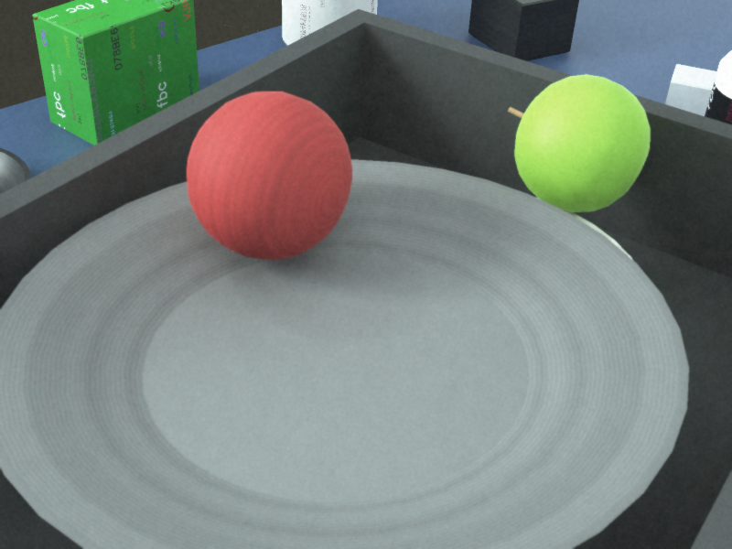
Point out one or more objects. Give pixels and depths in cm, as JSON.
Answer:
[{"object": "plate", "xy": [340, 377], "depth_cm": 35.0}, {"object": "cube", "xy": [691, 89], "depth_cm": 60.7}, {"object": "box", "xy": [115, 62], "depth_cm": 55.3}]

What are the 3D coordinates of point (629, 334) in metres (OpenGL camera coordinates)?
(0.095, -0.022, -0.352)

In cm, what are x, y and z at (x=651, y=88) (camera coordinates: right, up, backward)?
(19.3, 12.6, -66.3)

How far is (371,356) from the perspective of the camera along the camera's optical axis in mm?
359

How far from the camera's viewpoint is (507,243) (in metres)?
0.407

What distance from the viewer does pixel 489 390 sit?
34.5 cm

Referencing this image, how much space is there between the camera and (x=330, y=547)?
0.277 m

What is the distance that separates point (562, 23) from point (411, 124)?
19.0 cm

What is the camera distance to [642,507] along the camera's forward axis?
0.370m

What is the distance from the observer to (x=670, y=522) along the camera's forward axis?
0.365 metres

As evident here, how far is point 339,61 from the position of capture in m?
0.538

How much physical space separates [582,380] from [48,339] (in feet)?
0.620

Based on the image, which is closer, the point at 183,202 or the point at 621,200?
the point at 183,202

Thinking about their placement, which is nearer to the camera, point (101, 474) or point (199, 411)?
point (101, 474)

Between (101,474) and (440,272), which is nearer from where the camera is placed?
(101,474)

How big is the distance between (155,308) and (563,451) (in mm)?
165

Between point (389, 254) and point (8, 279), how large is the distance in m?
0.155

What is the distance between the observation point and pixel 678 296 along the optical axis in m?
0.475
